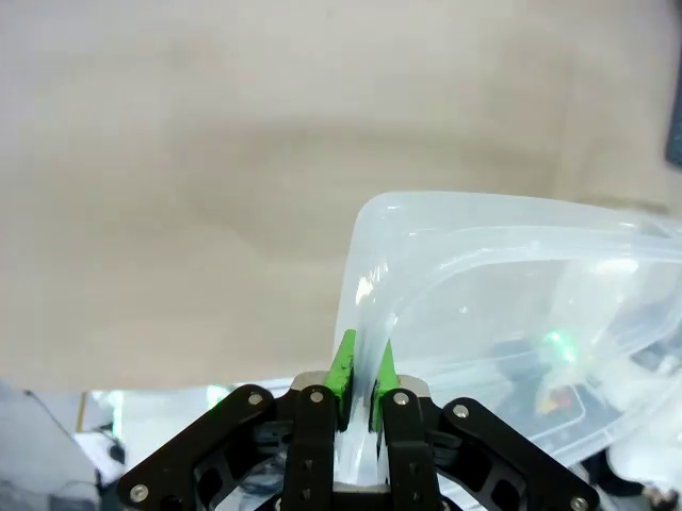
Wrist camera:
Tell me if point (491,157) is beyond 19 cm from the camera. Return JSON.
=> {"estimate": true}
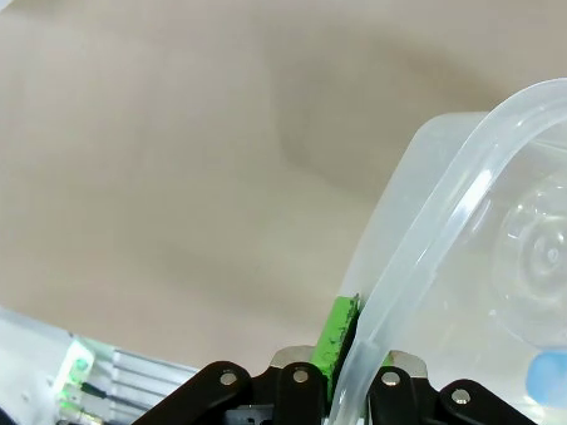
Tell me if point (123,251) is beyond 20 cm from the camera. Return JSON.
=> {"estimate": true}
